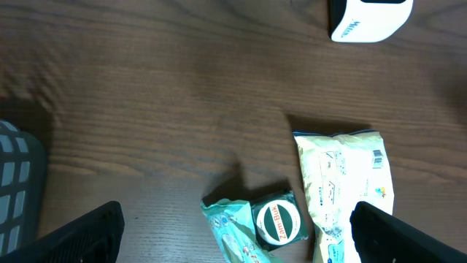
Query: Taking the point where the gripper's fingers meet when closed as the origin, give the x, y, z location of the packet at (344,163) in mm along the camera axes, x forward, y left, z up.
Result: (180, -129, -3)
Query: Compute the offset of the barcode from the fingertips (where they meet when closed) in the camera frame, x forward, y left, z up, in mm.
Result: (199, -178, 7)
